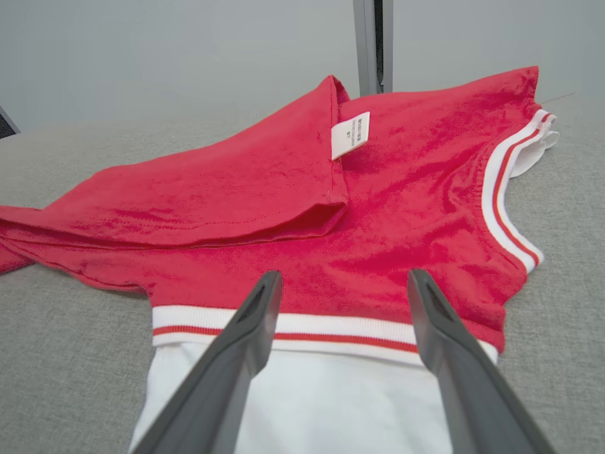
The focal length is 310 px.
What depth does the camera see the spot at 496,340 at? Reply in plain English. Looking through the camera, the spot at 496,340 is about 12.6 centimetres away.
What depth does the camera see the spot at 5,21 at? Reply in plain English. Looking through the camera, the spot at 5,21 is about 67.5 centimetres away.
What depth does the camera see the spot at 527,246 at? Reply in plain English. Looking through the camera, the spot at 527,246 is about 15.3 centimetres away.
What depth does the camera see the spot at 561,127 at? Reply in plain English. Looking through the camera, the spot at 561,127 is about 25.5 centimetres away.
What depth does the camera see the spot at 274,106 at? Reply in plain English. Looking through the camera, the spot at 274,106 is about 65.9 centimetres away.
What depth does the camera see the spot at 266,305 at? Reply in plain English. Looking through the camera, the spot at 266,305 is about 8.7 centimetres away.
